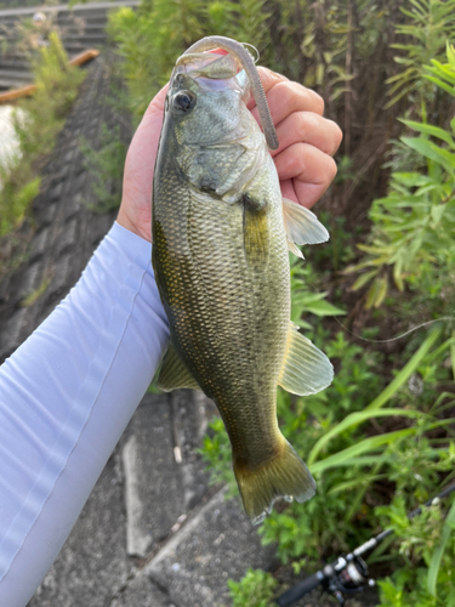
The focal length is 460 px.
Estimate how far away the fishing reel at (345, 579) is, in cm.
39.8
